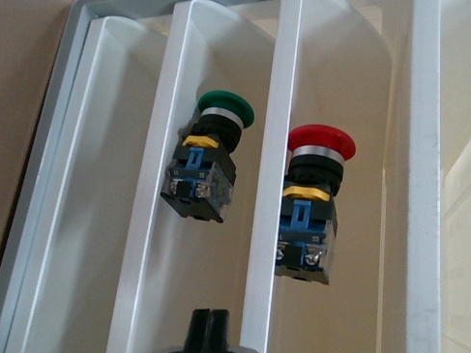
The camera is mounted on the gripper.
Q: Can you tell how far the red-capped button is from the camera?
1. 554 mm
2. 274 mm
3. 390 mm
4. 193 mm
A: 4. 193 mm
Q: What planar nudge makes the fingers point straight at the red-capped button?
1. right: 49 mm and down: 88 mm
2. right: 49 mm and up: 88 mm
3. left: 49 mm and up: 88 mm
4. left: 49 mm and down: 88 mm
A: 2. right: 49 mm and up: 88 mm
